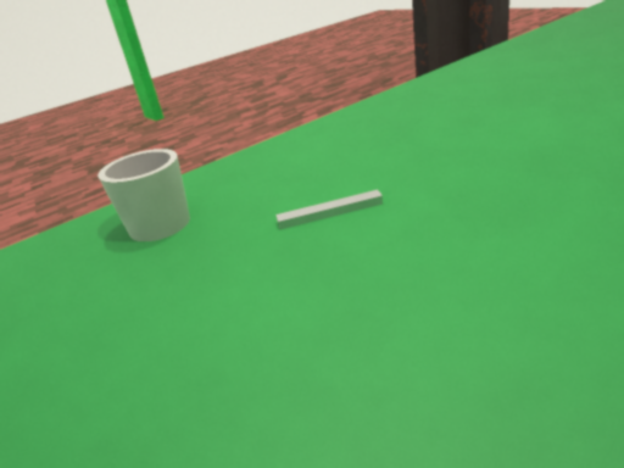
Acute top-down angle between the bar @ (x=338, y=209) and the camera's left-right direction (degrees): 13°
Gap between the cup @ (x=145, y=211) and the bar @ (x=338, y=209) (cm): 6.6 centimeters
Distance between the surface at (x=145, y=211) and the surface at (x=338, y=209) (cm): 12.3 centimeters
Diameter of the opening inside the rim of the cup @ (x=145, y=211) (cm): 4.3 centimeters
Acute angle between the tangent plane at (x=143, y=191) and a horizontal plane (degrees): 85°
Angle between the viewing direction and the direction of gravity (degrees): 60°
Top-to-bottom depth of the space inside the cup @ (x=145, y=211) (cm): 4.3 centimeters
